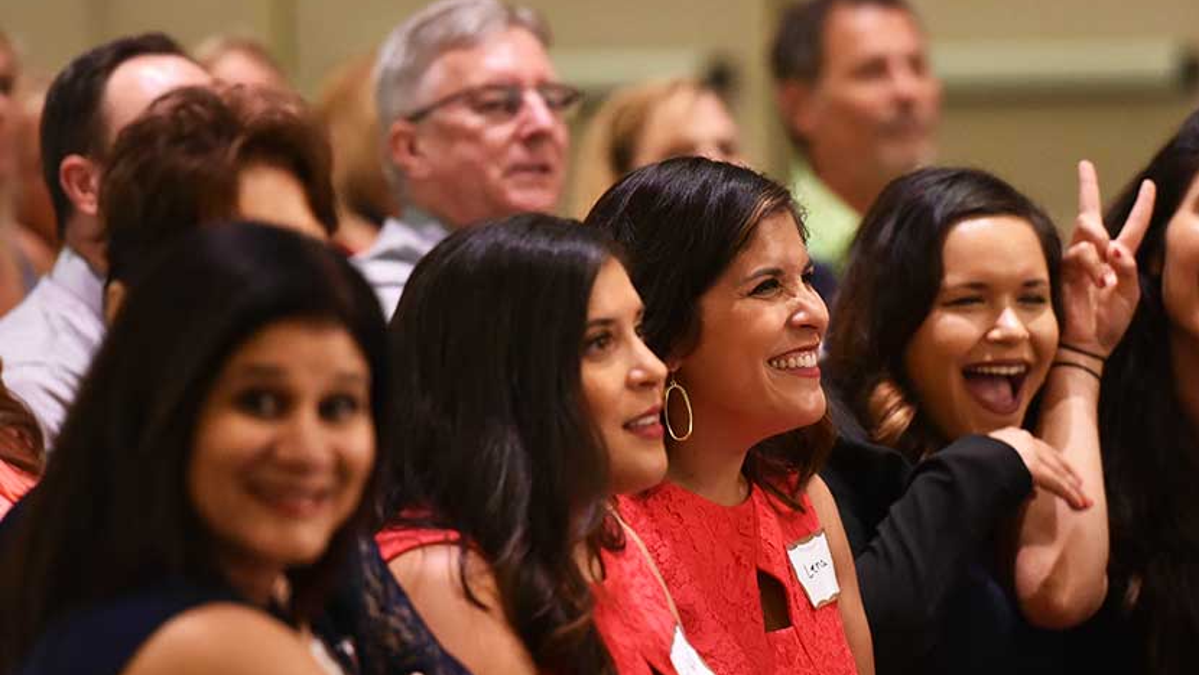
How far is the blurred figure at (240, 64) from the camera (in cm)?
986.7
